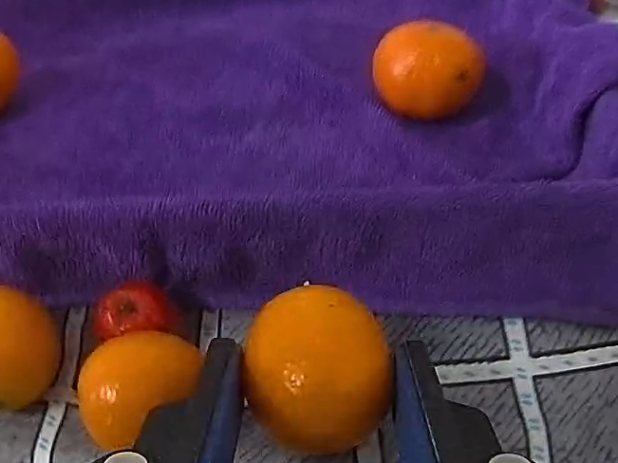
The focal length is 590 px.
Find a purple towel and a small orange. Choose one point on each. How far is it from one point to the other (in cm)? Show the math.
Purple towel: at (198, 134), depth ≈ 21.9 cm
Small orange: at (430, 65), depth ≈ 19.9 cm
Difference in the image plane ≈ 8.8 cm
Depth difference = 21.9 − 19.9 = 2.0 cm
Distance = √(difference in the image plane² + depth difference²) = √(8.8² + 2.0²) = 9.0 cm
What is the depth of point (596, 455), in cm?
12.1
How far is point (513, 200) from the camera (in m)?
0.139
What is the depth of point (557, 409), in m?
0.132
